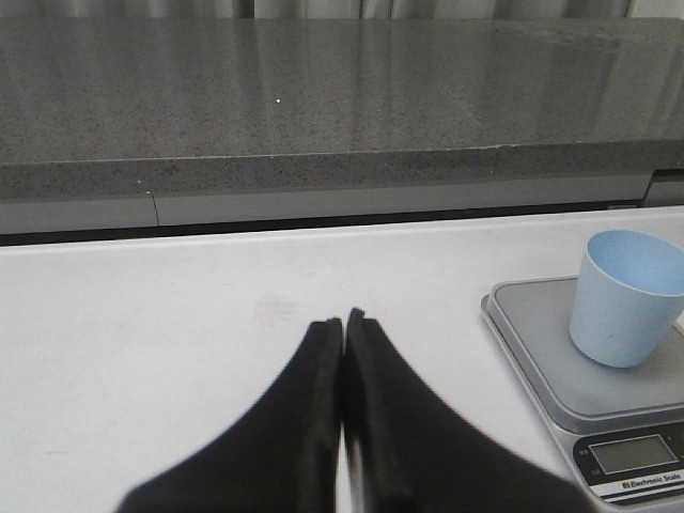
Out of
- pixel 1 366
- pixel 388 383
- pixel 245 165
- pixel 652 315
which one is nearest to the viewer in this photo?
pixel 388 383

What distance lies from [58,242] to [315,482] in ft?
1.967

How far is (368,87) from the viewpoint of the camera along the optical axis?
724 millimetres

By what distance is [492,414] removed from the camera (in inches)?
15.79

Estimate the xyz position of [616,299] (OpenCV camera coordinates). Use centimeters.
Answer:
(18.1, 4.4, 35.0)

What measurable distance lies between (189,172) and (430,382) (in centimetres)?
31.5

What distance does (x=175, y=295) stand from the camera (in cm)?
50.6

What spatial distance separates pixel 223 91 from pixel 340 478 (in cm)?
52.9

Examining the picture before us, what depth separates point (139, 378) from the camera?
0.423 m

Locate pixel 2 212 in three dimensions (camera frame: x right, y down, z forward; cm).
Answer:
(-35.2, -2.1, 54.8)

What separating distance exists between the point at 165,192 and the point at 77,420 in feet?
0.800

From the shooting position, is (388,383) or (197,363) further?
(197,363)

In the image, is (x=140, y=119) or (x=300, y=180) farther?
(x=140, y=119)

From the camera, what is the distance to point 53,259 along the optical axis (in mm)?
547

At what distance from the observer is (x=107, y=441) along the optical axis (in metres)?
0.376

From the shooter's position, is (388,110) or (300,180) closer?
(300,180)

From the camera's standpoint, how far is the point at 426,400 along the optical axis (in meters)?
0.083

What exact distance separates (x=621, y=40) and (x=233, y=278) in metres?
0.868

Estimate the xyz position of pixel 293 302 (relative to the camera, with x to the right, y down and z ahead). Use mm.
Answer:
(-47, 67, 501)

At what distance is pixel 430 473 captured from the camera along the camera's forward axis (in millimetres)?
62

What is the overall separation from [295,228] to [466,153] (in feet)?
0.696

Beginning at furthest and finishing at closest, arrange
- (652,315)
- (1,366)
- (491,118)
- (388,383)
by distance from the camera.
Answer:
1. (491,118)
2. (1,366)
3. (652,315)
4. (388,383)

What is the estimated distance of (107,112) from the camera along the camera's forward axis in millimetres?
625
